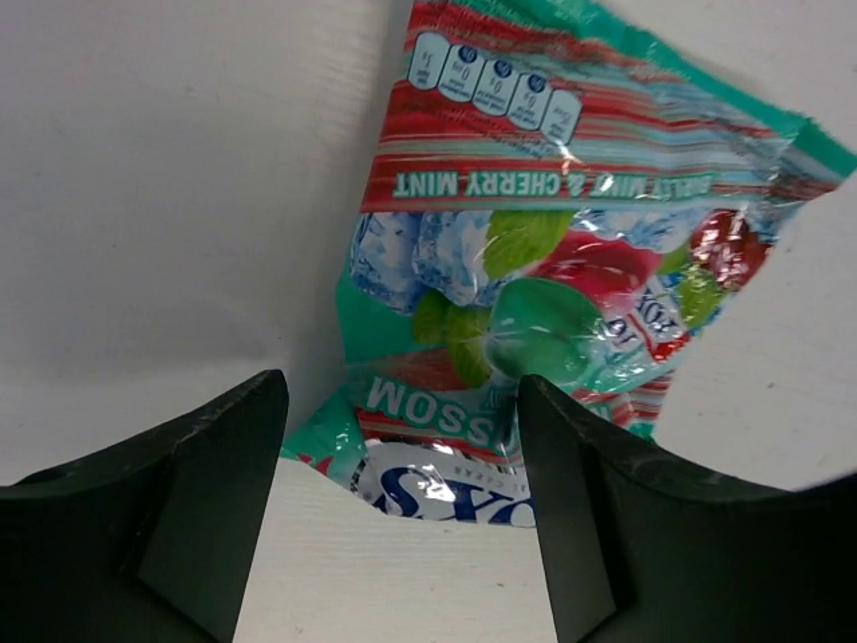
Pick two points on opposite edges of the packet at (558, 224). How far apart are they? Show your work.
Actual size: about 14.7 cm
Edges: (400, 514), (659, 41)
Size in the image = sqrt((659 - 400)^2 + (514 - 41)^2) = 539 px
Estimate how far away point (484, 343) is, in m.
0.137
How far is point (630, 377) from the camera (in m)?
0.171
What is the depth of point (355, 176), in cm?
14.6
